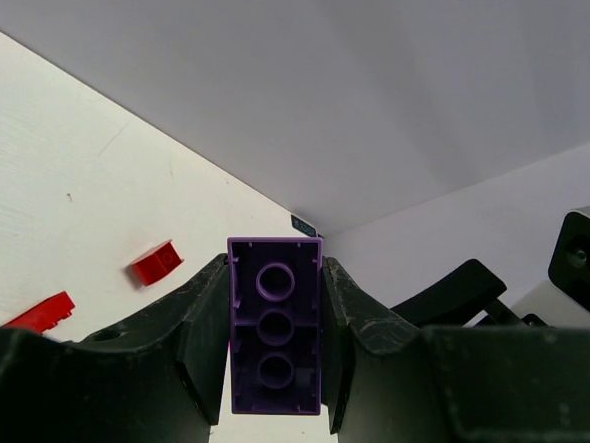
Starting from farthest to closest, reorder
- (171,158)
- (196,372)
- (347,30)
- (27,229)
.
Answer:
(171,158), (347,30), (27,229), (196,372)

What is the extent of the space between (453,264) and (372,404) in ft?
2.711

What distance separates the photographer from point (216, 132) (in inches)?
24.60

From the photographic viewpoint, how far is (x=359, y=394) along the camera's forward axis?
2.49 inches

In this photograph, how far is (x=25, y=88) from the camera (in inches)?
17.20

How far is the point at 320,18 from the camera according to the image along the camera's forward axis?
1.529ft

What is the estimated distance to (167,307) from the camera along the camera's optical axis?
93 millimetres

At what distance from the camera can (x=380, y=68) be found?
544 mm

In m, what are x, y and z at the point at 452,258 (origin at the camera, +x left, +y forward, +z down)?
(-0.329, 0.821, 0.077)

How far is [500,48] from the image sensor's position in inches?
21.16

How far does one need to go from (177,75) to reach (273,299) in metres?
0.469

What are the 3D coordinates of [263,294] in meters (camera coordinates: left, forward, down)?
(0.010, 0.131, 0.024)

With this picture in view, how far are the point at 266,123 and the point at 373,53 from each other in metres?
0.191

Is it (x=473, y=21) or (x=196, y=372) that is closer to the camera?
(x=196, y=372)

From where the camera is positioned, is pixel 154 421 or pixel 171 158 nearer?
pixel 154 421

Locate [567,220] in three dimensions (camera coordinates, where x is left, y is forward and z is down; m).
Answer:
(-0.121, 0.173, 0.000)

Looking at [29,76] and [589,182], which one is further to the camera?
[589,182]

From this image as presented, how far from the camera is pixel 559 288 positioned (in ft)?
0.605

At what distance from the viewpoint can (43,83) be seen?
45.8 centimetres

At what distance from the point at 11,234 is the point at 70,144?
13.7 cm

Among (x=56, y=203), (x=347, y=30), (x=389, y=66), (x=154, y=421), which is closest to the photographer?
(x=154, y=421)

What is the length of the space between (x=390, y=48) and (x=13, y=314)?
522 mm

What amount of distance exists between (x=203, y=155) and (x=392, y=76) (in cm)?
32.9
